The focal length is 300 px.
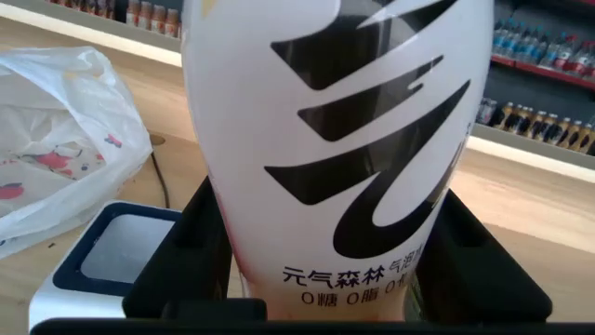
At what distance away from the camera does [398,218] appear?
0.227 ft

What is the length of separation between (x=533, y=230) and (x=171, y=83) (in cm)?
70.0

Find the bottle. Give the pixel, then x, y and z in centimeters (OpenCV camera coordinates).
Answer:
(336,140), at (0.8, -0.5, 5.8)

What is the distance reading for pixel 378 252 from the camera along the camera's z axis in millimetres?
73

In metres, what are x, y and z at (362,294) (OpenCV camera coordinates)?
(0.017, 0.033, 0.079)

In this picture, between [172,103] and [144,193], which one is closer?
[144,193]

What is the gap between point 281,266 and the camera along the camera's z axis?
0.08 metres

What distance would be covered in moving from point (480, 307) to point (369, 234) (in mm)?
27

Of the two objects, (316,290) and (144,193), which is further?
(144,193)

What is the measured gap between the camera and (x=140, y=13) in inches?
61.30

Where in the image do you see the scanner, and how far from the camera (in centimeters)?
(102, 261), 21.0 centimeters

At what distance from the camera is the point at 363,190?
63mm

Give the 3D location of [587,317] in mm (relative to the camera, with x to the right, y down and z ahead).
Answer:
(380, 197, 394)

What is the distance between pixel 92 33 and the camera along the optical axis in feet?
1.52

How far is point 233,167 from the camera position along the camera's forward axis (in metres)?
0.07

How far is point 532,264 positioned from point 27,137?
0.77 meters

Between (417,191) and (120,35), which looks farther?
(120,35)

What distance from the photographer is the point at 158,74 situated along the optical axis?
51.7 centimetres

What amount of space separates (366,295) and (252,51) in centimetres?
6.6
